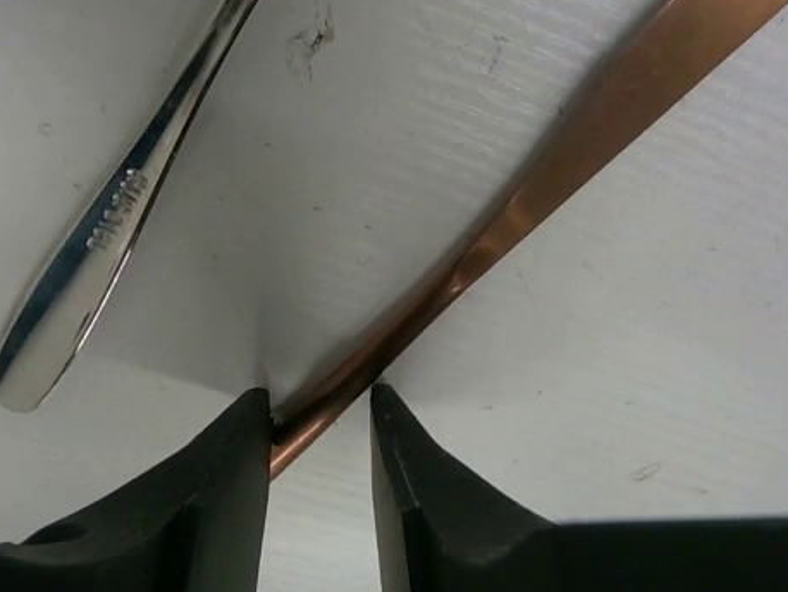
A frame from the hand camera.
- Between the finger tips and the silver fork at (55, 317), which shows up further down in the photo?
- the finger tips
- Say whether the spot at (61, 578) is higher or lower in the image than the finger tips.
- lower
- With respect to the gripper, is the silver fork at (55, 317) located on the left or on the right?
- left
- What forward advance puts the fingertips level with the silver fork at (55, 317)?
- 1.2 centimeters
